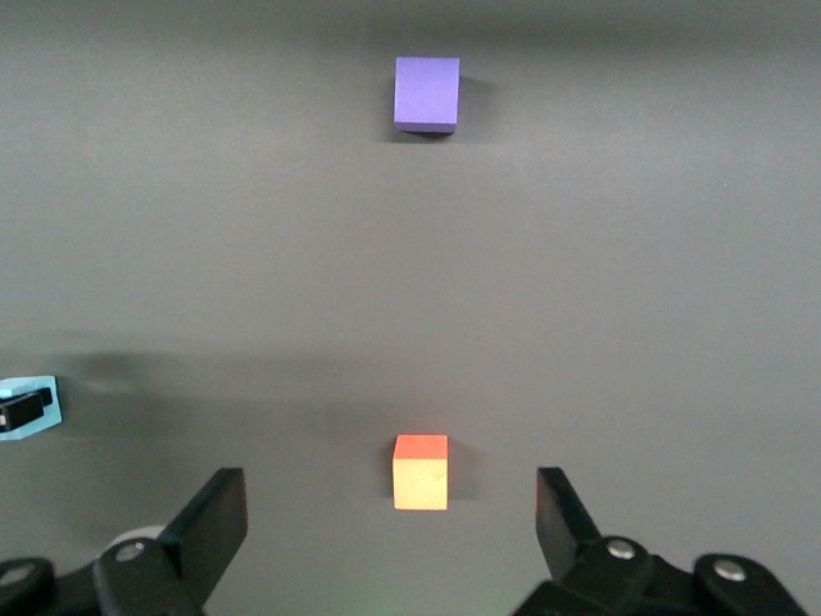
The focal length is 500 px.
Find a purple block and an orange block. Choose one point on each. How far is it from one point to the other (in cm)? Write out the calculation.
Purple block: at (426, 94), depth ~ 47.7 cm
Orange block: at (422, 471), depth ~ 55.9 cm
Gap in the image plane ~ 39.0 cm
Depth gap = 55.9 - 47.7 = 8.2 cm
Total distance = sqrt(gap in the image plane**2 + depth gap**2) = sqrt(39.0**2 + 8.2**2) = 39.9 cm
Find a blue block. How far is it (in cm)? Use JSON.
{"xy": [53, 408], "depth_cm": 60.5}
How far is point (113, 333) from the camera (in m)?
0.60
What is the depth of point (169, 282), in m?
0.59
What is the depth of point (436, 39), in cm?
51.8
